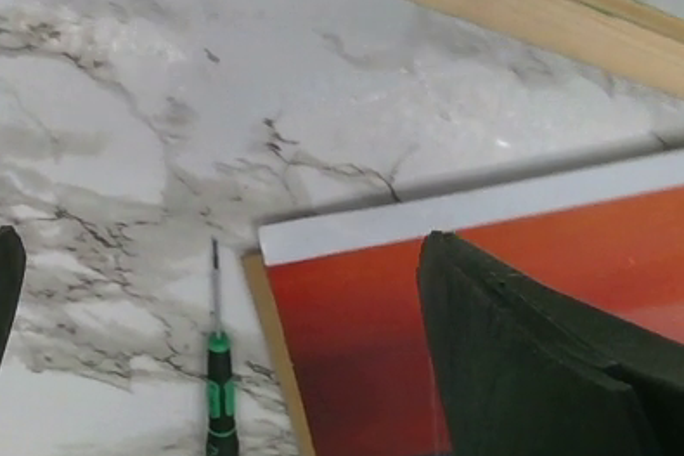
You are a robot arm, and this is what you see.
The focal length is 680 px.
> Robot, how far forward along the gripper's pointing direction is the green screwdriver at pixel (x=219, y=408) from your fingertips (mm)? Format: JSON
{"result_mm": 30}
